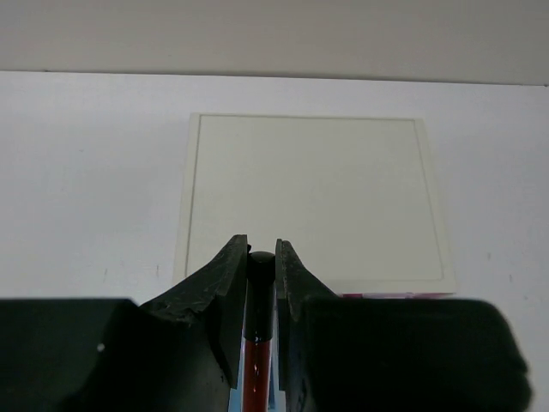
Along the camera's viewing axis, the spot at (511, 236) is 18 inches out.
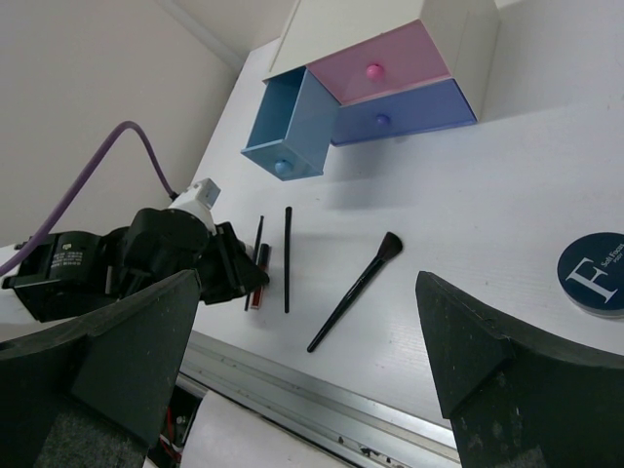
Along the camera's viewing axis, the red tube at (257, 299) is 22 inches out.
